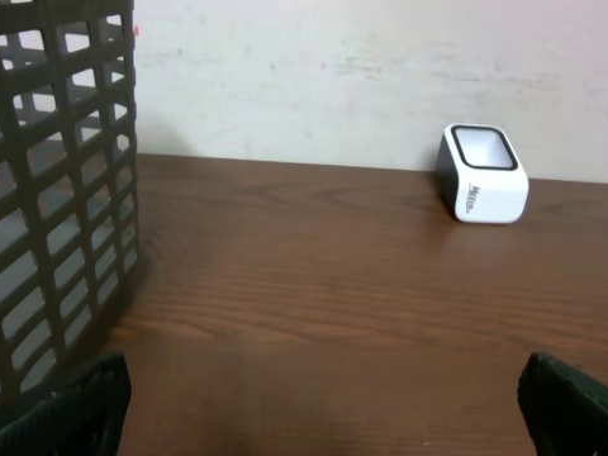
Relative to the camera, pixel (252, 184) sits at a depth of 55.3 centimetres.
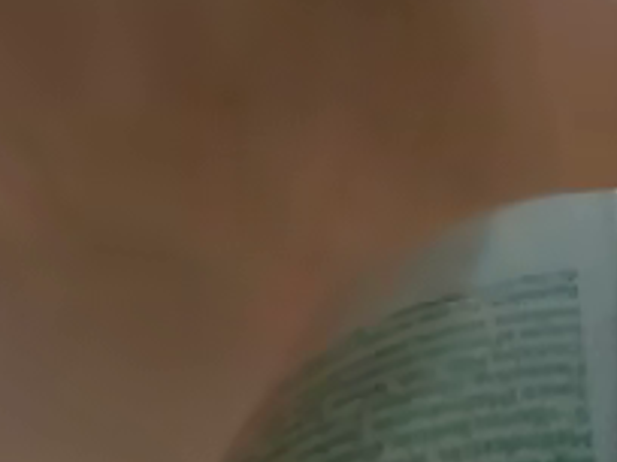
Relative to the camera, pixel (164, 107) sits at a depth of 43.0 centimetres.
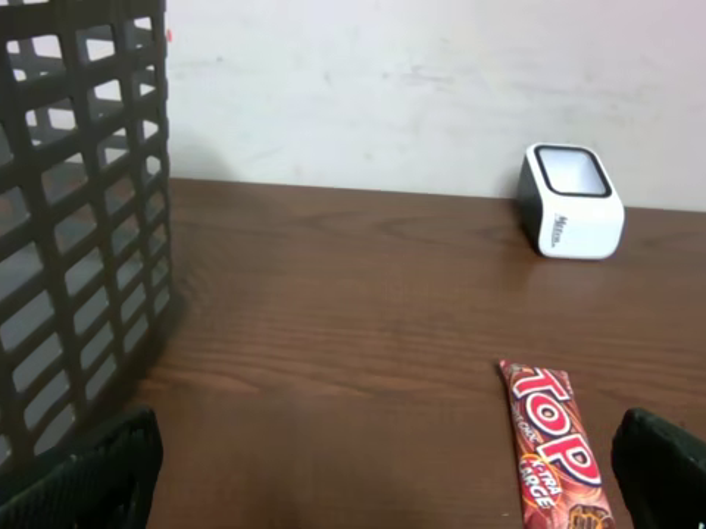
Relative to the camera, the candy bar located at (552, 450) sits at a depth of 27.0 centimetres.
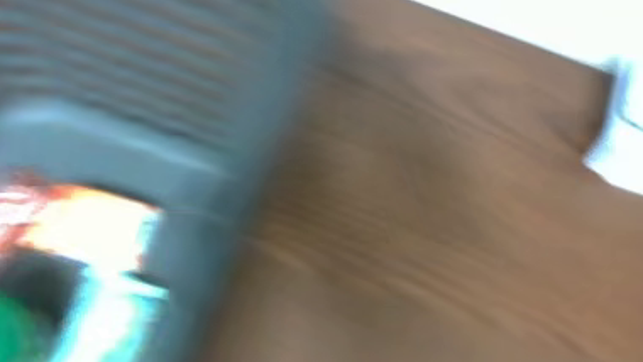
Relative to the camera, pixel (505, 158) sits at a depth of 57.3 centimetres.
